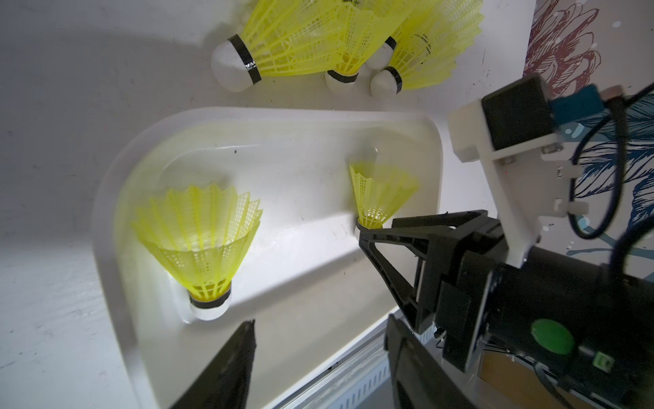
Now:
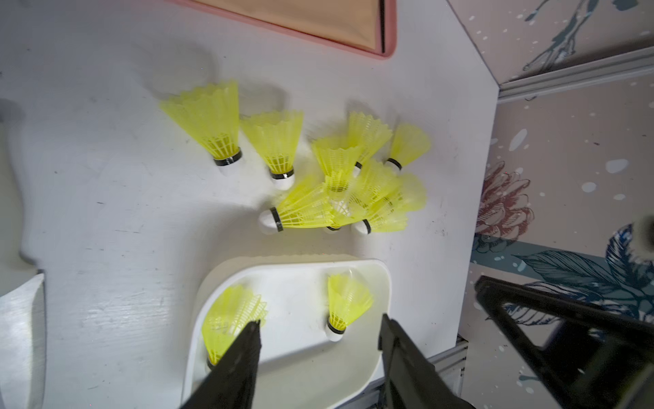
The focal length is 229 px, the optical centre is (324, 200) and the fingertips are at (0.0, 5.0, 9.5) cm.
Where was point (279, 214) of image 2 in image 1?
[250, 49]
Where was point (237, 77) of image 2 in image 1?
out of view
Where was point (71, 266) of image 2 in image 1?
out of view
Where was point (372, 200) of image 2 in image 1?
[400, 32]
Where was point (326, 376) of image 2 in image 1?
[364, 287]
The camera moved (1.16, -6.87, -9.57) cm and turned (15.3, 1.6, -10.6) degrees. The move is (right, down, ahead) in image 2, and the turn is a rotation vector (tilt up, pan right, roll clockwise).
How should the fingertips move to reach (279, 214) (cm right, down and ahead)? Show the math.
Match in image 1: (250, 49)
Lens distortion: small
Corrected for the turn = (250, 49) rotated by (-15.3, -1.6, 10.6) degrees = (273, 114)
Shift in y = 114 - 214 = -100 px
Pixels from centre = 114 - 200 = -86 px
Depth = (focal length × move down - pixels from centre × move ahead) / shift = (229 × (-6.87) - (-86) × (-9.57)) / (-100) = (-1573.23 - 823.02) / (-100) = -2396.25 / (-100) = 24.0 cm
Right of the camera = (x - centre x) × depth / focal length = (279 - 324) × 24.0 / 229 = -4.7 cm
Down from the camera = (y - centre y) × depth / focal length = (214 - 200) × 24.0 / 229 = 1.5 cm
Offset = (right, down, depth) - fingertips = (-4.7, 1.5, 24.0) - (0.0, 5.0, 9.5) = (-4.7, -3.5, 14.5) cm
Would closing now pinch that exact spot? no
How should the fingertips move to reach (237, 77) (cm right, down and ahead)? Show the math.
Match in image 1: out of view, so can't triangulate
Depth by eye ≈ 22.8 cm
Right of the camera ≈ -8.6 cm
Down from the camera ≈ -11.4 cm
Offset = (right, down, depth) - fingertips = (-8.6, -11.4, 22.8) - (0.0, 5.0, 9.5) = (-8.6, -16.4, 13.3) cm
Would closing now pinch that exact spot? no
